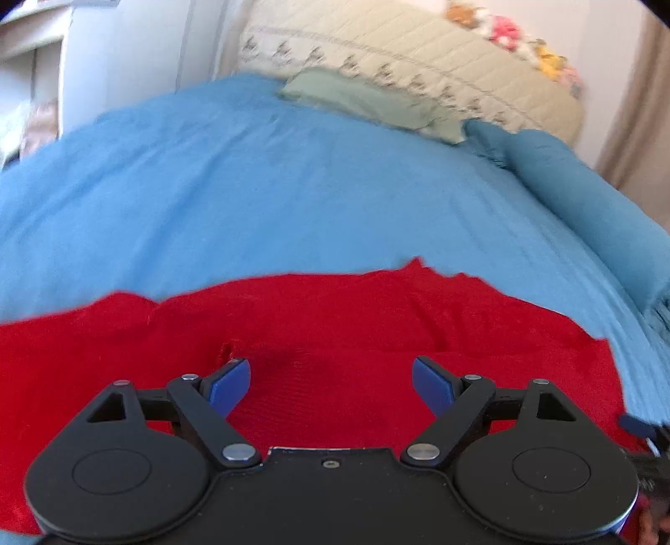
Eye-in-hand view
- Which one is closer up, pixel (202,157) or pixel (337,362)? Answer in a sentence.
- Pixel (337,362) is nearer the lens.
- distance from camera to pixel (130,192)? Answer in inches. Tell me briefly.
- 10.8 inches.
- Does pixel (202,91) lie beyond 70 inches of the camera? Reply YES or NO.
- NO
